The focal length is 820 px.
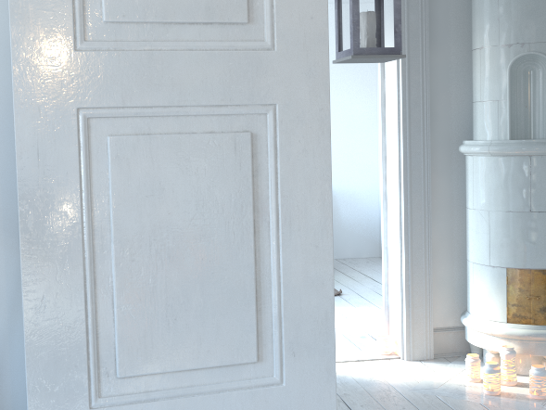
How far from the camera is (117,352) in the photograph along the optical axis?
5.44ft

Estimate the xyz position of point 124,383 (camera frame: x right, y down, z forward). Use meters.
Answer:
(-0.30, 0.37, 1.68)

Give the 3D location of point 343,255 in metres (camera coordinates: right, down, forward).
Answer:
(0.78, 0.56, 9.24)

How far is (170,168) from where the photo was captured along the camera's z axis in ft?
5.48

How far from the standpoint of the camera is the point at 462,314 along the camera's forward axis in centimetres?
511

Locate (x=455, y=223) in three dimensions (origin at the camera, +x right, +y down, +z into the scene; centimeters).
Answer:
(113, 11, 520)

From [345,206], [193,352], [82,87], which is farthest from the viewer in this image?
[345,206]

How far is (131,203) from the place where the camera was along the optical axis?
64.8 inches

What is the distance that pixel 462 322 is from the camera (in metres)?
5.04

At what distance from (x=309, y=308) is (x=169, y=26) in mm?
670

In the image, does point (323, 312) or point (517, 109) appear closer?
point (323, 312)

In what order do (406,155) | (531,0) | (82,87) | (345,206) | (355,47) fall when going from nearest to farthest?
(82,87)
(355,47)
(531,0)
(406,155)
(345,206)

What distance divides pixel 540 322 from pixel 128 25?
3.68 metres

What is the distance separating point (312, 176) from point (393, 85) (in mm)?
3452

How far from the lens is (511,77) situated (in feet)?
15.4

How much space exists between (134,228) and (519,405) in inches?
127

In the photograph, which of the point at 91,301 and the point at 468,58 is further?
the point at 468,58

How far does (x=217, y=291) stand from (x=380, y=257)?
7.70m

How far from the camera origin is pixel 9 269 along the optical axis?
1.75 m

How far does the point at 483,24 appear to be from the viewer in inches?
188

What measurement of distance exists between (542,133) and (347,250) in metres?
4.66

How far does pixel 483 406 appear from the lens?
169 inches

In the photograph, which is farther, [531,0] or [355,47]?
[531,0]
